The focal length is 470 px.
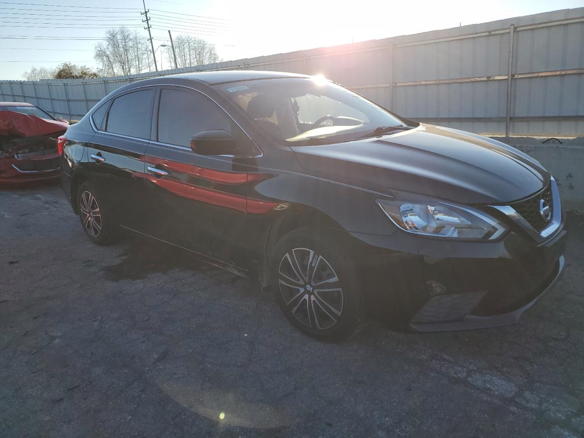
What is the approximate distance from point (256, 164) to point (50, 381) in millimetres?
1771

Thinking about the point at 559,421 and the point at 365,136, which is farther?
the point at 365,136

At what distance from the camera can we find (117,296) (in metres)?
3.86

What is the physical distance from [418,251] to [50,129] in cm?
790

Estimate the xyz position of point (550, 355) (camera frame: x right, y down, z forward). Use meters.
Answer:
(1.48, 0.78, 2.72)

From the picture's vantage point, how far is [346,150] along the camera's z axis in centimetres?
299

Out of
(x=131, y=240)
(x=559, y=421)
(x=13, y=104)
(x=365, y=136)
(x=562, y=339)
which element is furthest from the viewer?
(x=13, y=104)

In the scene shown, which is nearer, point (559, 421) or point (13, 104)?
point (559, 421)

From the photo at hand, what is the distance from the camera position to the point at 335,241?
8.75 feet

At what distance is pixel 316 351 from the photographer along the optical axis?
115 inches

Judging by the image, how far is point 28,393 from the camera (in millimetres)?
2621

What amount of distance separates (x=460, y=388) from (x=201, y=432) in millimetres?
1346

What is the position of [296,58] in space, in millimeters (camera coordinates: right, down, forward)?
(128, -4301, 12711)

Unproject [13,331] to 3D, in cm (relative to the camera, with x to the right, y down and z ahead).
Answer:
(-196, 79, 334)

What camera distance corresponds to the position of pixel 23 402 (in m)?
2.54

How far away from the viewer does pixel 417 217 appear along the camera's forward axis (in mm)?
2447

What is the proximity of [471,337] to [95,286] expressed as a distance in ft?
9.97

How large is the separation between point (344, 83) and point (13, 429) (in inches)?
440

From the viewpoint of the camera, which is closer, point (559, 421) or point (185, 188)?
point (559, 421)

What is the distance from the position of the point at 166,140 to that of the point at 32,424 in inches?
87.7

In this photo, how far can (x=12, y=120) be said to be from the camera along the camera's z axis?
8.10 meters

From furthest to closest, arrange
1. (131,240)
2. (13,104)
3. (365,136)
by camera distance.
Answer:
(13,104) → (131,240) → (365,136)

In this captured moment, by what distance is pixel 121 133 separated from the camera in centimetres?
441
